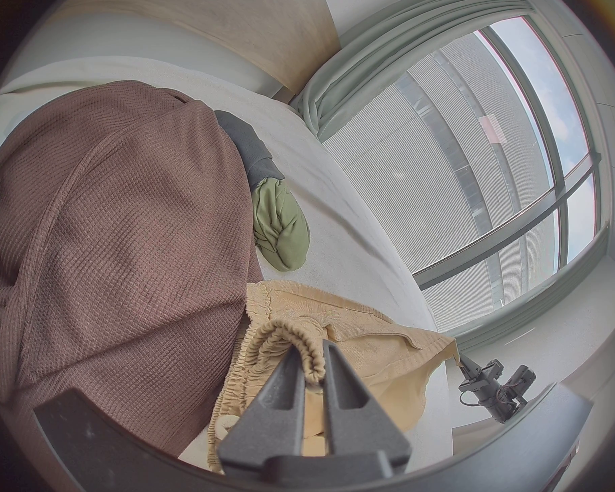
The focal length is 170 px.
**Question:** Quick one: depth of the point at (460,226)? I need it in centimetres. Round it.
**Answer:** Approx. 104 centimeters.

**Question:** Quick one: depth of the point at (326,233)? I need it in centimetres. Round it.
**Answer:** Approx. 37 centimeters.

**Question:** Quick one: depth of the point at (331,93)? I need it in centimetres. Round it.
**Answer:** Approx. 76 centimeters.

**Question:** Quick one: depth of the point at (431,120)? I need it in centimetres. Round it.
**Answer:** Approx. 80 centimeters.

